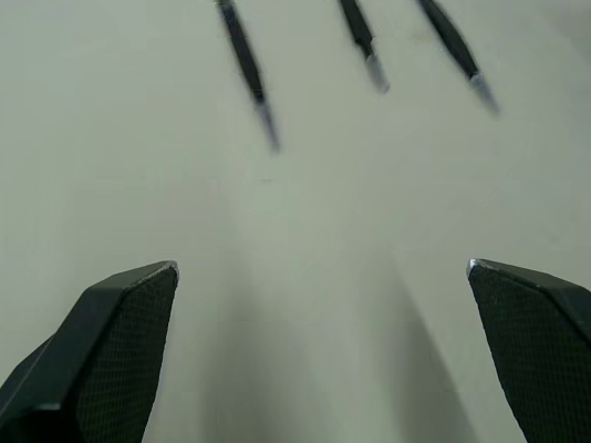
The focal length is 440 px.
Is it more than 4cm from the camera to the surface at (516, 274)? yes
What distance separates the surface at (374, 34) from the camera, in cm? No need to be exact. The surface at (374, 34) sits about 23cm away.
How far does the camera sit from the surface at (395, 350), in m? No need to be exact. Roughly 0.13m.
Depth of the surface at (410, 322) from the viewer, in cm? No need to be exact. Around 13cm.
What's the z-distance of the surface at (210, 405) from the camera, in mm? 113mm, roughly.
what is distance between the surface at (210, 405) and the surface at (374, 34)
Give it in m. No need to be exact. About 0.20m, straight-line.
